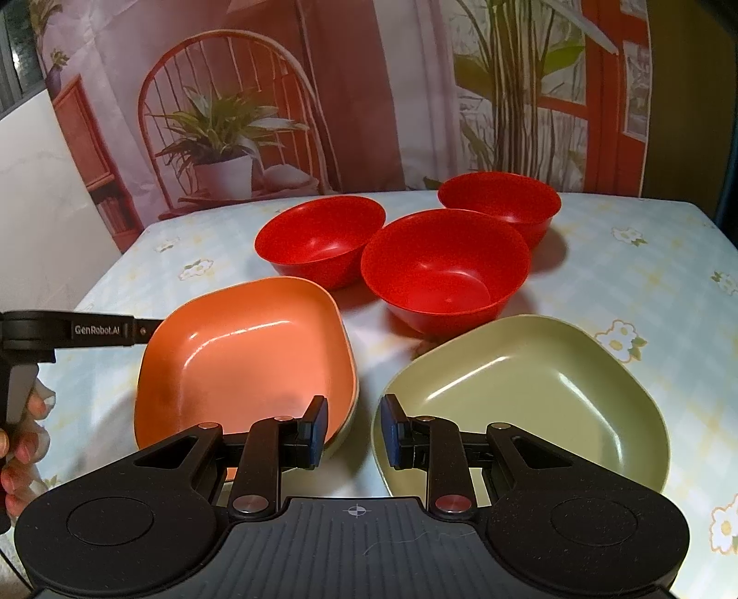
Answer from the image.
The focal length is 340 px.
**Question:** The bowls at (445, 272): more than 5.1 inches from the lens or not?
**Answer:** yes

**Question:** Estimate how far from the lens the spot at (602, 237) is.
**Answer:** 29.2 centimeters, roughly.

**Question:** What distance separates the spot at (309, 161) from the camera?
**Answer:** 53.9 centimeters from the camera.

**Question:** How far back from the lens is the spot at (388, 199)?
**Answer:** I'd estimate 43.0 centimeters.

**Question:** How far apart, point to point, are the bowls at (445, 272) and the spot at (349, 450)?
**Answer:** About 16.4 centimeters, straight-line.

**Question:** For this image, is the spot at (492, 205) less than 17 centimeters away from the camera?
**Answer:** no

